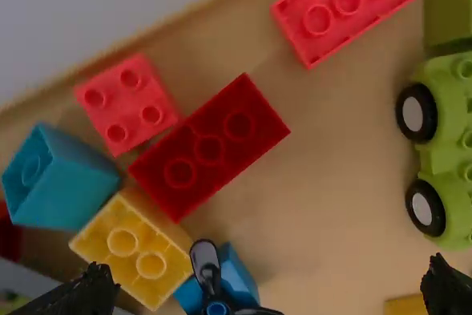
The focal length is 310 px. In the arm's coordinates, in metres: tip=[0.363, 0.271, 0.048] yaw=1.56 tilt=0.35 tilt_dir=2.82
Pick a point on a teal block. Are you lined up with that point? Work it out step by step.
Teal block: at (58, 181)
Where the gripper would land: (249, 217)
Gap right in the image ≈ -0.080 m
Gap up in the image ≈ 0.025 m
Image right, in the arm's axes = (cos(yaw), sin(yaw)) = (cos(1.56), sin(1.56)) = (0.011, 1.000)
Image up, in the arm's axes = (-sin(yaw), cos(yaw)) = (-1.000, 0.011)
Move = gap right × image right + gap up × image up = -0.080 × (0.011, 1.000) + 0.025 × (-1.000, 0.011) = (-0.026, -0.080) m
Goal = tip + move = (0.363, 0.271) + (-0.026, -0.080) = (0.337, 0.191) m
Length of the move = √((-0.026)² + (-0.080)²) = 0.084 m
Lined up (within 0.02 m)? 0.084 ≥ 0.02, so no
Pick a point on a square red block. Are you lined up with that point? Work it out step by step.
Square red block: at (125, 101)
Where the gripper would land: (249, 217)
Gap right in the image ≈ -0.054 m
Gap up in the image ≈ 0.058 m
Image right, in the arm's axes = (cos(yaw), sin(yaw)) = (cos(1.56), sin(1.56)) = (0.011, 1.000)
Image up, in the arm's axes = (-sin(yaw), cos(yaw)) = (-1.000, 0.011)
Move = gap right × image right + gap up × image up = -0.054 × (0.011, 1.000) + 0.058 × (-1.000, 0.011) = (-0.059, -0.053) m
Goal = tip + move = (0.363, 0.271) + (-0.059, -0.053) = (0.304, 0.218) m
Length of the move = √((-0.059)² + (-0.053)²) = 0.079 m
Lined up (within 0.02 m)? 0.079 ≥ 0.02, so no
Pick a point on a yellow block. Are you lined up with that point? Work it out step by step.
Yellow block: at (131, 236)
Where the gripper would land: (249, 217)
Gap right in the image ≈ -0.057 m
Gap up in the image ≈ -0.003 m
Image right, in the arm's axes = (cos(yaw), sin(yaw)) = (cos(1.56), sin(1.56)) = (0.011, 1.000)
Image up, in the arm's axes = (-sin(yaw), cos(yaw)) = (-1.000, 0.011)
Move = gap right × image right + gap up × image up = -0.057 × (0.011, 1.000) + (-0.003) × (-1.000, 0.011) = (0.002, -0.057) m
Goal = tip + move = (0.363, 0.271) + (0.002, -0.057) = (0.365, 0.214) m
Length of the move = √(0.002² + (-0.057)²) = 0.057 m
Lined up (within 0.02 m)? 0.057 ≥ 0.02, so no
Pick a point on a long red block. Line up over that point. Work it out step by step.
Long red block: at (236, 127)
Where the gripper would land: (249, 217)
Gap right in the image ≈ -0.008 m
Gap up in the image ≈ 0.047 m
Image right, in the arm's axes = (cos(yaw), sin(yaw)) = (cos(1.56), sin(1.56)) = (0.011, 1.000)
Image up, in the arm's axes = (-sin(yaw), cos(yaw)) = (-1.000, 0.011)
Move = gap right × image right + gap up × image up = -0.008 × (0.011, 1.000) + 0.047 × (-1.000, 0.011) = (-0.047, -0.007) m
Goal = tip + move = (0.363, 0.271) + (-0.047, -0.007) = (0.316, 0.264) m
Length of the move = √((-0.047)² + (-0.007)²) = 0.048 m
Lined up before moving (within 0.02 m)? 0.048 ≥ 0.02, so no
